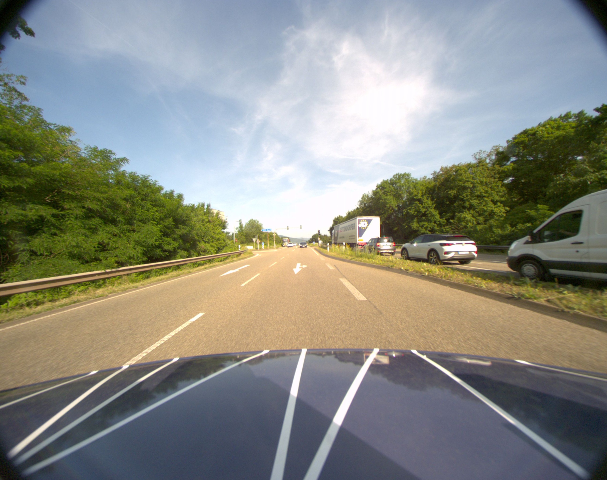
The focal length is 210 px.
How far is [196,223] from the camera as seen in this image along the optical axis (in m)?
23.2

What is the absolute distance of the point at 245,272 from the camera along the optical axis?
473 inches

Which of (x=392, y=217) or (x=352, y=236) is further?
(x=392, y=217)

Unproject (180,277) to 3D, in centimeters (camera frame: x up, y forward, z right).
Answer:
(-180, 1091, -636)

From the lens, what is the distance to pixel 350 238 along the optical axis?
26.2 m

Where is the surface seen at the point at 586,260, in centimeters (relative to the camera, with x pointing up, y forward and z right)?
(-41, 496, 656)

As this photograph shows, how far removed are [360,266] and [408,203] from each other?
1665 inches

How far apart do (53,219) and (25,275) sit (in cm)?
334

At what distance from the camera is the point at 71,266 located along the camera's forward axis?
9.15 metres

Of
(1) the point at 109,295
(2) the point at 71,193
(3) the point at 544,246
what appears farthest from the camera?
(2) the point at 71,193

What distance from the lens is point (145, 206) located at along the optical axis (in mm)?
12906

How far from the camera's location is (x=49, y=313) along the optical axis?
5.45m

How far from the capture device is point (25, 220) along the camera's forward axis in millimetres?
9542

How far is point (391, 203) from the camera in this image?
44171 mm

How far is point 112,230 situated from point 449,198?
4230cm

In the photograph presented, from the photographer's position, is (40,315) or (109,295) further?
(109,295)

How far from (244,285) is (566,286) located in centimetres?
1021

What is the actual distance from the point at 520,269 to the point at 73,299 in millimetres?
13755

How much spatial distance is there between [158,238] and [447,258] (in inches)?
653

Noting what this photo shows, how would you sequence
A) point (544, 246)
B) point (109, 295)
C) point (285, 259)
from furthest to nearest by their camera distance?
point (285, 259)
point (109, 295)
point (544, 246)

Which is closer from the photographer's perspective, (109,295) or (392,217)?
(109,295)

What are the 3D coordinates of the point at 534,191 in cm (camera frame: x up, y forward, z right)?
(757, 3204, 3455)

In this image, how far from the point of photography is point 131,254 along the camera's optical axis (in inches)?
469
